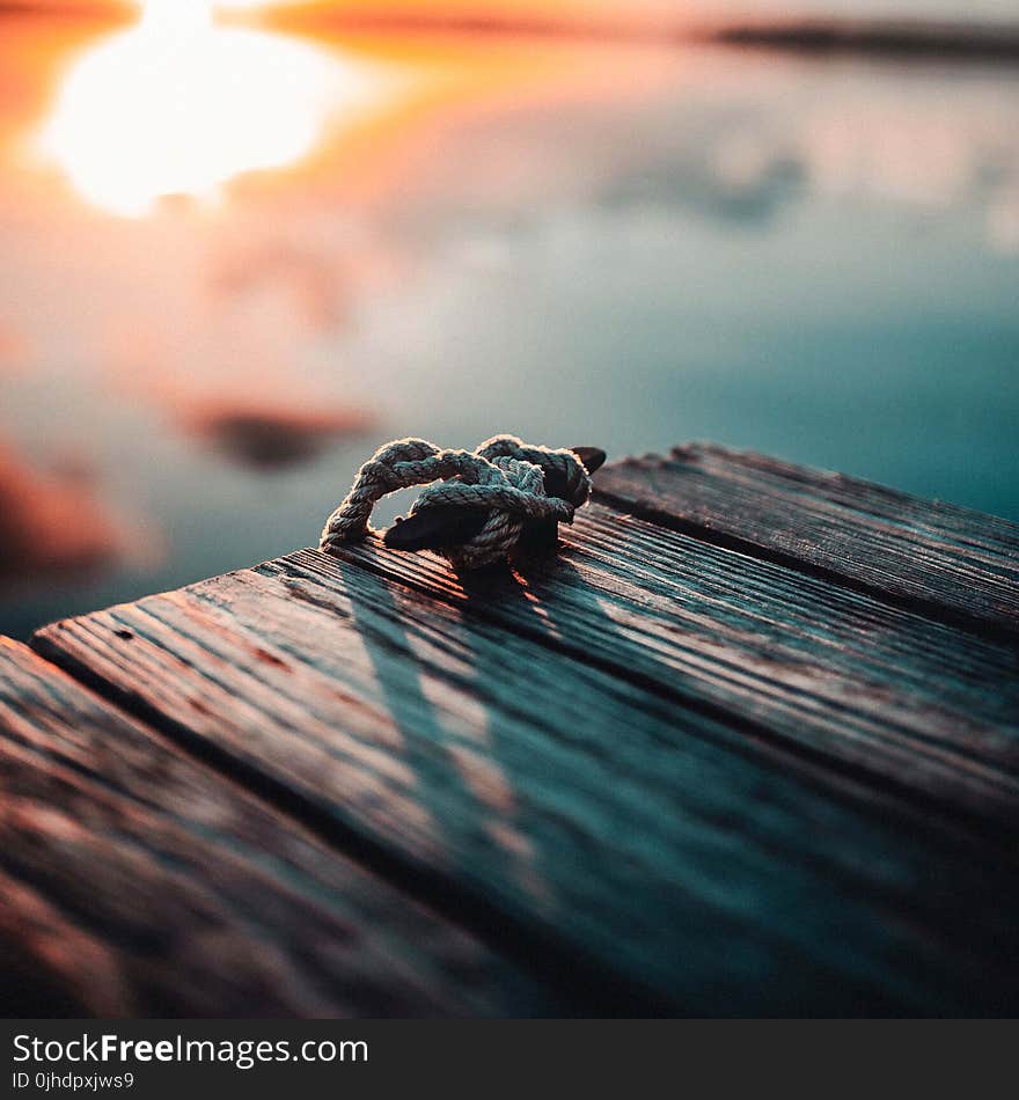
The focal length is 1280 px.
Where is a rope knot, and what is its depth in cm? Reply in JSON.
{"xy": [469, 498], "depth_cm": 73.5}
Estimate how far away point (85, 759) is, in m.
0.576
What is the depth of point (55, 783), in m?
0.564
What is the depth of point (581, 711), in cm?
62.4
